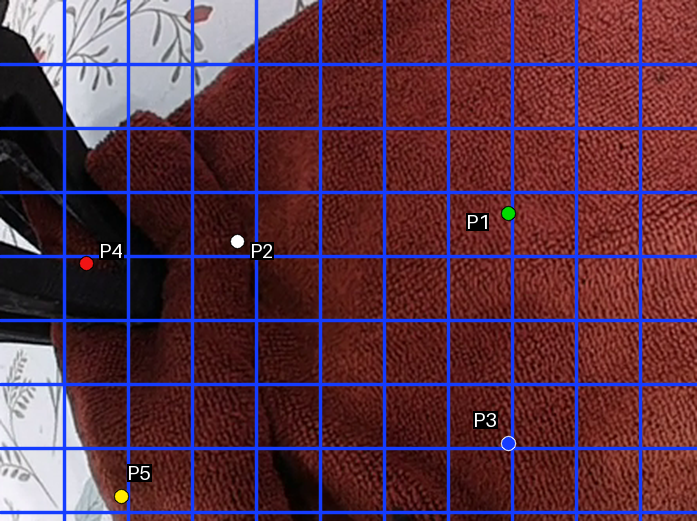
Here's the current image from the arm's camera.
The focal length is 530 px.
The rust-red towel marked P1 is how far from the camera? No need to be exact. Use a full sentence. The camera's distance to the rust-red towel marked P1 comes out to 10 cm.
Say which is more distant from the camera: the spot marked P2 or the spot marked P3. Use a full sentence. Comparing how far the spot marked P2 and the spot marked P3 are from the camera, the farther is the spot marked P2.
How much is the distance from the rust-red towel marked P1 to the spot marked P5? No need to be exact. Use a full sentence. The distance separating the rust-red towel marked P1 and the spot marked P5 is roughly 10 cm.
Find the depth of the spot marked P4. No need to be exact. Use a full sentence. Seen from the camera, the spot marked P4 lies at a depth of 12 cm.
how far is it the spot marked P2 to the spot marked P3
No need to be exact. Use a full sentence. The spot marked P2 and the spot marked P3 are 7 cm apart.
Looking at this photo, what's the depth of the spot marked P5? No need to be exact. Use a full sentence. The camera is separated from the spot marked P5 by 11 cm.
